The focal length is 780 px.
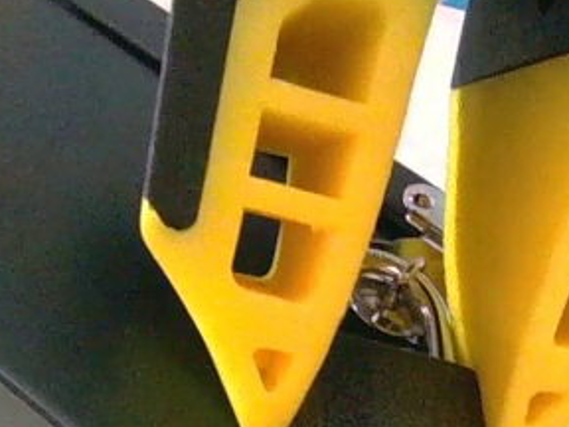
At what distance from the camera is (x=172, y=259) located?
8.9 cm

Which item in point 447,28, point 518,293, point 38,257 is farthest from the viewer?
point 447,28

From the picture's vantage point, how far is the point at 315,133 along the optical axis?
8.7 centimetres

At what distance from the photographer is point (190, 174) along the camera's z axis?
0.085m

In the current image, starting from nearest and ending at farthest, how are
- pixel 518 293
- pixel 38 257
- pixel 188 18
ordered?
1. pixel 188 18
2. pixel 518 293
3. pixel 38 257

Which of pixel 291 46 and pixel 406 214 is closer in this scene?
pixel 291 46

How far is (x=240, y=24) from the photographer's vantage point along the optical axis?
80mm

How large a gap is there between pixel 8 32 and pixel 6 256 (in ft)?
0.194

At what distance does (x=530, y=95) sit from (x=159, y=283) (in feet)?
0.211

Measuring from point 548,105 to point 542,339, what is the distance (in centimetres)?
3.1

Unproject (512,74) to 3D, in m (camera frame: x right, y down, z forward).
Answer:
(0.034, -0.020, 0.117)

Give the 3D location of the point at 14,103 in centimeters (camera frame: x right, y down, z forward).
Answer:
(-5.0, -2.0, 15.1)

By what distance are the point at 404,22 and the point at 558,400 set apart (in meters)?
0.056

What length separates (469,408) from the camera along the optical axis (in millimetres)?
107

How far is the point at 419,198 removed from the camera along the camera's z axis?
15.7cm

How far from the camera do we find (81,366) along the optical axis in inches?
4.51

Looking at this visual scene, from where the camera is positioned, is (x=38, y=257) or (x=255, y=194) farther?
(x=38, y=257)

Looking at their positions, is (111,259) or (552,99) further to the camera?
(111,259)

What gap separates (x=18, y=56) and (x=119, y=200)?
4.3 centimetres

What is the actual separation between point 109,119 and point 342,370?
75 mm

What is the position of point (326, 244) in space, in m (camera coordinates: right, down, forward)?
(0.005, 0.004, 0.091)

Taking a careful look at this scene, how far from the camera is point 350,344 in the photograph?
10.8cm

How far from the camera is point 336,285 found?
0.302 feet
